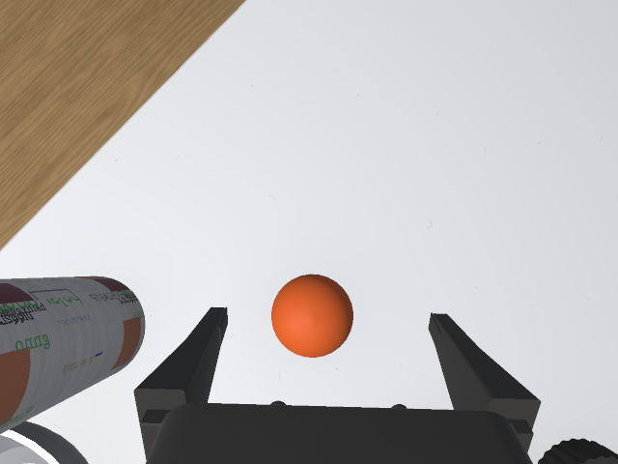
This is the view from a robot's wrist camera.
<question>Who's closer to the camera, point [338, 105] or the ball at [312, 315]?
A) point [338, 105]
B) the ball at [312, 315]</question>
<answer>B) the ball at [312, 315]</answer>
<question>From the camera's point of view, is point [97, 148] or the can at [62, 339] farther away?
A) the can at [62, 339]
B) point [97, 148]</question>
<answer>B) point [97, 148]</answer>
<question>Let me know the depth of point [255, 397].
A) 12.6 inches
B) 25.9 inches
C) 18.0 inches
D) 8.8 inches</question>
<answer>D) 8.8 inches</answer>
<question>Check whether the distance from the camera to point [75, 49] exceeds 31 inches.
A) Yes
B) No</question>
<answer>A) Yes</answer>
<question>please estimate depth for point [363, 238]
A) 6.3 inches
B) 4.4 inches
C) 9.0 inches</question>
<answer>C) 9.0 inches</answer>
<question>Calculate the distance from the ball at [312, 315] to the can at [62, 339].
A) 5.5 inches
B) 3.8 inches</question>
<answer>B) 3.8 inches</answer>
<question>Distance, point [169, 228] to point [255, 397]?
A) 1.0 inches
B) 2.0 inches
C) 4.0 inches</question>
<answer>C) 4.0 inches</answer>
